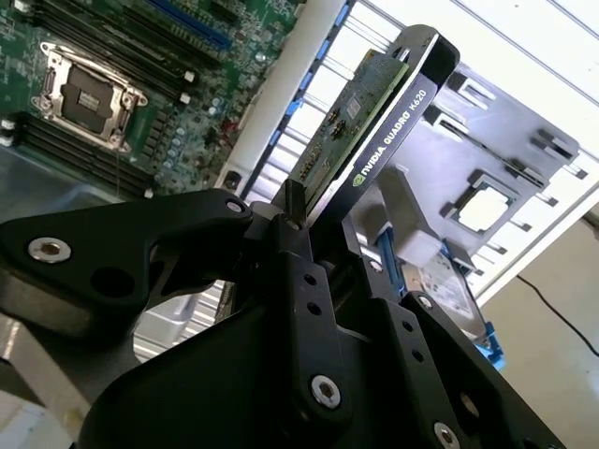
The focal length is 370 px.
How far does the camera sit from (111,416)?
0.167 feet

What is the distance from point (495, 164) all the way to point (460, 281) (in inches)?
5.16

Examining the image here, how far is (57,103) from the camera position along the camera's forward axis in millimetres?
359

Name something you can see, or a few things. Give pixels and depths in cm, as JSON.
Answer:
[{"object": "gpu", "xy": [375, 121], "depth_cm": 12.0}]

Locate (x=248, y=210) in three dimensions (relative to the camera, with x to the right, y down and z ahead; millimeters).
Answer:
(-15, -4, 109)

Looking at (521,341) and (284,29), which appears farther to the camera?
(521,341)

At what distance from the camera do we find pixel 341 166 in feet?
0.413

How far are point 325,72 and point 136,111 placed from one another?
0.190 metres

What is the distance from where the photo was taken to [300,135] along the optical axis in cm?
39.3

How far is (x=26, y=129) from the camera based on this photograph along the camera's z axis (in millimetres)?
376

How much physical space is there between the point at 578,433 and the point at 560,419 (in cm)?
19.7

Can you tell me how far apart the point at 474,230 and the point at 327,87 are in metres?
0.233

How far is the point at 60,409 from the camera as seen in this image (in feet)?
0.196

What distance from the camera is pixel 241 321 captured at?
0.079 m

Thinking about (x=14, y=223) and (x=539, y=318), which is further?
(x=539, y=318)

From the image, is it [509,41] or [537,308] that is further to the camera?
[537,308]

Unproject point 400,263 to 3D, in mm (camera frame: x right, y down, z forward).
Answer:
(98, 38, 357)

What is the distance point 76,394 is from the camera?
0.058 m
